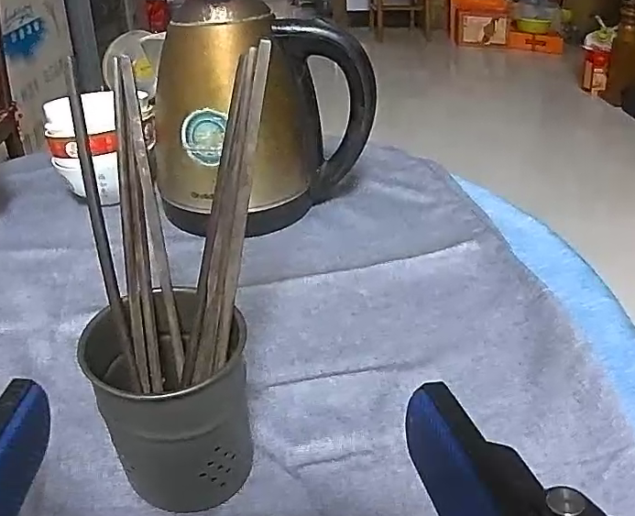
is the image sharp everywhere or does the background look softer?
The background looks softer and grainier than the items on the table.
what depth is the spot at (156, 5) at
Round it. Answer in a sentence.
The range from the camera to the spot at (156, 5) is 12 ft.
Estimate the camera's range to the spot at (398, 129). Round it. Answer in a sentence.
In this image, the depth of the spot at (398, 129) is roughly 8 ft.
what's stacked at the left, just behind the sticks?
white bowls or cups with a red band
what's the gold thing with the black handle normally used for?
boiling water
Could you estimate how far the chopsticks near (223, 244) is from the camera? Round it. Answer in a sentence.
The camera sees the chopsticks near (223, 244) at a depth of 1 ft.
